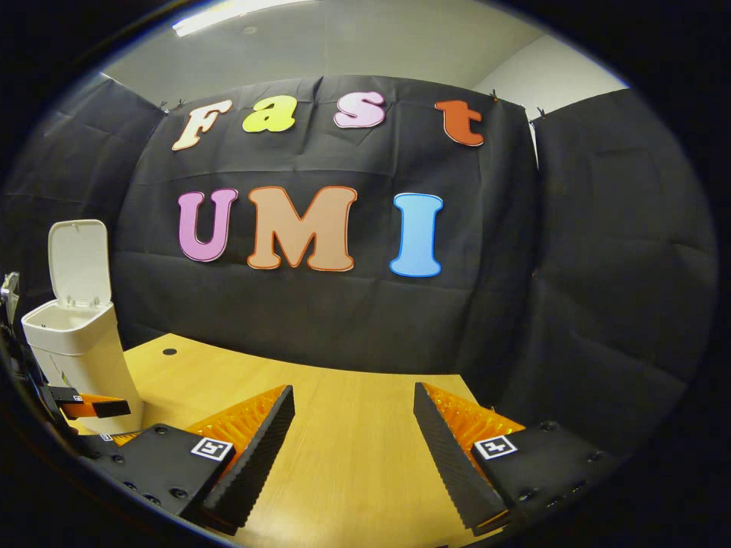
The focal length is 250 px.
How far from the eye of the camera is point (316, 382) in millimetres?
610

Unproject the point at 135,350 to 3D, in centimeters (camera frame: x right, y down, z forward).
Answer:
(-78.5, 27.3, 53.9)

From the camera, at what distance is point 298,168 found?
75.2 centimetres

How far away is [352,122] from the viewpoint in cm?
76.5

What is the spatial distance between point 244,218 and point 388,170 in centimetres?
49.9

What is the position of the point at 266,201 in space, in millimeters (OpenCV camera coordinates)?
(-313, -277, 745)

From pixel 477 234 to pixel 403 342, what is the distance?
1.467 ft

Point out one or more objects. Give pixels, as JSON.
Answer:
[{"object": "bin", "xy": [78, 354]}]

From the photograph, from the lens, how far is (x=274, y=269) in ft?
2.454

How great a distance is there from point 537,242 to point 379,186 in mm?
586

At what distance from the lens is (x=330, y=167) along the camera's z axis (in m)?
0.746

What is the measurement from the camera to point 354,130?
2.507ft

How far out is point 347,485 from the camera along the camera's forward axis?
10.08 inches

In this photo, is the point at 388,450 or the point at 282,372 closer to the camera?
the point at 388,450

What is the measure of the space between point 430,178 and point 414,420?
2.536ft

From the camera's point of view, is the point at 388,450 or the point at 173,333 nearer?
the point at 388,450

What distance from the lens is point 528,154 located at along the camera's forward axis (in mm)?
707

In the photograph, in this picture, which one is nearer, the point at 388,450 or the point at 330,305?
the point at 388,450
